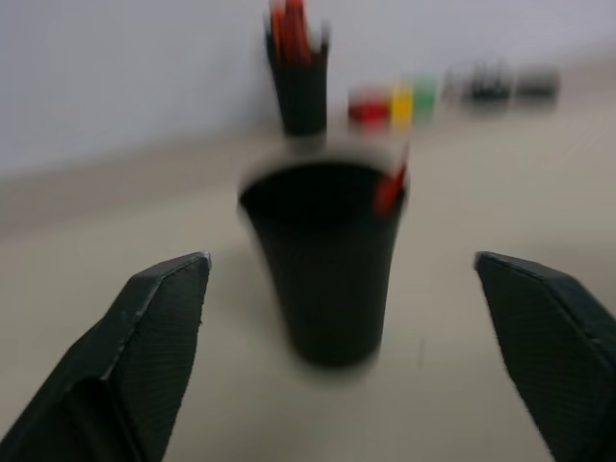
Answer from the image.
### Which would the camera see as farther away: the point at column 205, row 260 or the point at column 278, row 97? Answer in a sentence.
The point at column 278, row 97 is the farther one.

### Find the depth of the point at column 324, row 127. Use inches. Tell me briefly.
Roughly 21.5 inches.

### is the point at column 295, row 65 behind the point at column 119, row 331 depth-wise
yep

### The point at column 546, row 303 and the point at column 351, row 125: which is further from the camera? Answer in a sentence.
That's the point at column 351, row 125.

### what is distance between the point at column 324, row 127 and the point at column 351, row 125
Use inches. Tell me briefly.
Looks like 2.3 inches.

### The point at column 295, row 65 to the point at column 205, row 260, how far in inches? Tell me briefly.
roughly 17.1 inches

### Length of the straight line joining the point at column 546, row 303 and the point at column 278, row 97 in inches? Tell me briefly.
About 19.4 inches apart.

